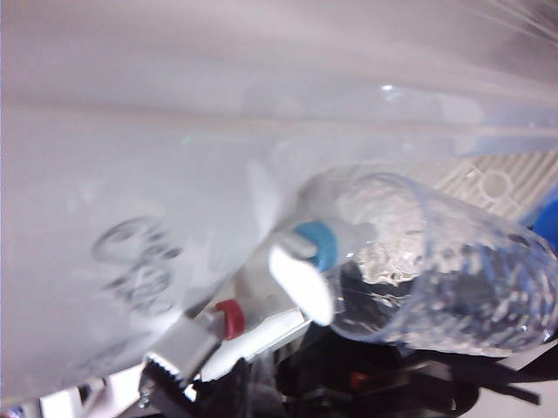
[request] whats closer to the camera the surface at (59, 287) or the surface at (335, 57)
[reply] the surface at (335, 57)
[request] Where along the depth axis is the surface at (261, 246), counting from the camera? Roughly is fine.
[reply] around 158 millimeters
[request] So how far away from us is the surface at (289, 183) in this picture? Roughly is fine.
[reply] around 119 millimeters
